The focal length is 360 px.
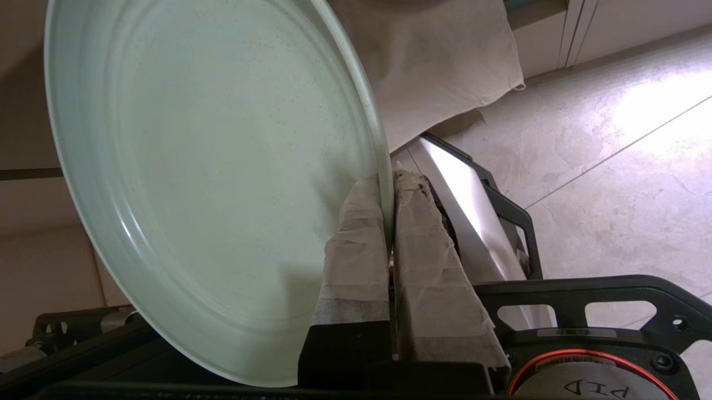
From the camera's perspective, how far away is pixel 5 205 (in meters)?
0.689

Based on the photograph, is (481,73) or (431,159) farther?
(431,159)

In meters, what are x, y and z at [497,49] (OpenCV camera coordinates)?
(0.181, -0.201, 0.468)

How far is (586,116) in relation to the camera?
78.2 centimetres

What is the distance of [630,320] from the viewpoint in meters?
0.795

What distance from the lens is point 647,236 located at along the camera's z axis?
0.771m

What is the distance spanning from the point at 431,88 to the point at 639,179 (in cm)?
55.7

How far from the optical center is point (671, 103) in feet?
2.359

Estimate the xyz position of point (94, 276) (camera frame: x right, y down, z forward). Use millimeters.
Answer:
(-1205, 340, 1605)

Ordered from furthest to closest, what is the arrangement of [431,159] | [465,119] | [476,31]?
1. [465,119]
2. [431,159]
3. [476,31]

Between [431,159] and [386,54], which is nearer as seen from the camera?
[386,54]

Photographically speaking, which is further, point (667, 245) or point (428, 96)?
point (667, 245)

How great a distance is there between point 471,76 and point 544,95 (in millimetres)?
401

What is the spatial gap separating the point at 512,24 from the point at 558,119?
436 millimetres

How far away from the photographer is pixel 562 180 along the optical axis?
82.2 cm

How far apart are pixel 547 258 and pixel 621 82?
41.6 cm

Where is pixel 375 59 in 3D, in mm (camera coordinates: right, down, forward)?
(22, -193, 482)

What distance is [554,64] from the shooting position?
0.703 metres

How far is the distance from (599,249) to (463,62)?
601mm

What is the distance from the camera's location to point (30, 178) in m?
0.597

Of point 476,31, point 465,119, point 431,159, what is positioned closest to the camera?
point 476,31

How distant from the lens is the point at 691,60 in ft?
2.277

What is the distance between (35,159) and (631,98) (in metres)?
1.132
